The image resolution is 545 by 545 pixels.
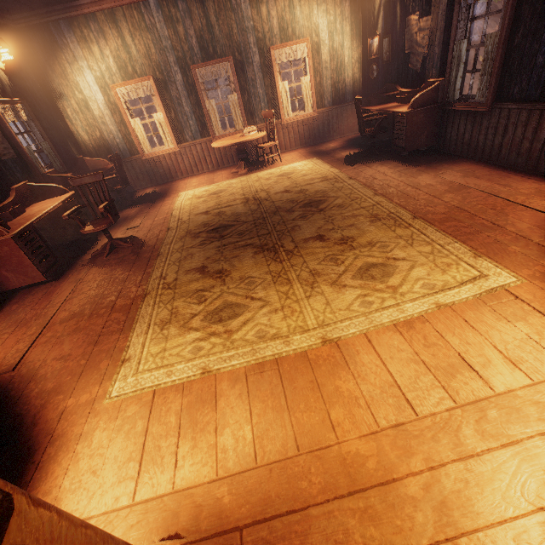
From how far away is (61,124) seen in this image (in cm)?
663

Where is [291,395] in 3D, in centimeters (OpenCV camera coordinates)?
(13, 85, 188)

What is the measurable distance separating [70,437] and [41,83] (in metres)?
8.00

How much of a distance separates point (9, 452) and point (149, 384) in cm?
102

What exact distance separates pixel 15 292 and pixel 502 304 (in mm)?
5946

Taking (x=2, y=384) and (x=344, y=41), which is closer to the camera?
(x=2, y=384)

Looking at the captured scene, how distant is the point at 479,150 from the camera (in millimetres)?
4566

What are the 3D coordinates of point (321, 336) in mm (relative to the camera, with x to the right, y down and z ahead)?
(395, 518, 2197)

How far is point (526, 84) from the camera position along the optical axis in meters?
3.66

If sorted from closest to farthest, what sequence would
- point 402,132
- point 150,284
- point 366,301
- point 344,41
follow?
point 366,301
point 150,284
point 402,132
point 344,41

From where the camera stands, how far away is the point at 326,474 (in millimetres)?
1471

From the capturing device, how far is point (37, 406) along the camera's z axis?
224 centimetres

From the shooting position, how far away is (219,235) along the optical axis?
413 centimetres

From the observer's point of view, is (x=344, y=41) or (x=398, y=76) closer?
(x=398, y=76)

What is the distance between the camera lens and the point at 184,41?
6.46 m

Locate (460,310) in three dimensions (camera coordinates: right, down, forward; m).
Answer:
(1.50, 0.30, 2.17)

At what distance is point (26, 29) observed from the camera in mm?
5902

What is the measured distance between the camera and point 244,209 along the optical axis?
15.8 feet

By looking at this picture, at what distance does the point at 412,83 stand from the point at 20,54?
27.4 feet

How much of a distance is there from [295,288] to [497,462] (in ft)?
6.00

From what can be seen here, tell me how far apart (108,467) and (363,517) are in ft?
5.04

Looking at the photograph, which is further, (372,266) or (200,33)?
(200,33)

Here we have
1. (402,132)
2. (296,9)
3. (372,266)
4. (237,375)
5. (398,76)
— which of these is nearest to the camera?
(237,375)
